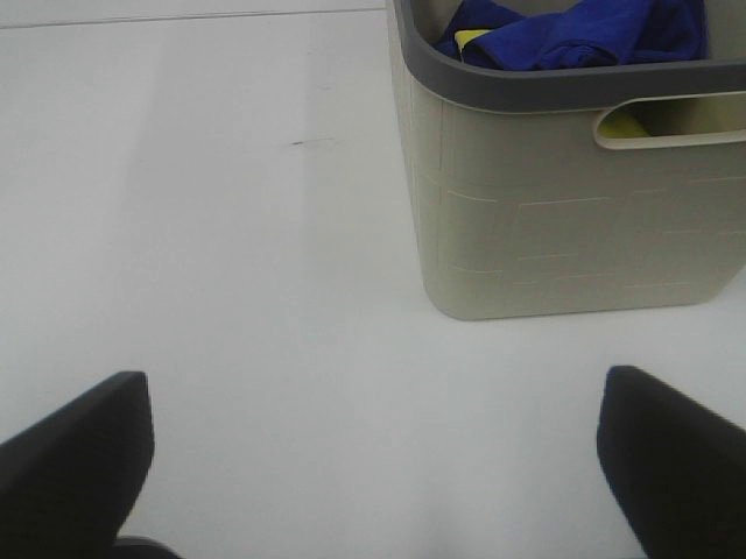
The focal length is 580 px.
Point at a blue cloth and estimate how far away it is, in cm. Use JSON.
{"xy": [571, 28], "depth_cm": 41.7}
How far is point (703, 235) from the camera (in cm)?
34.2
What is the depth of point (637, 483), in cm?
10.7
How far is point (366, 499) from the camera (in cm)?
34.4
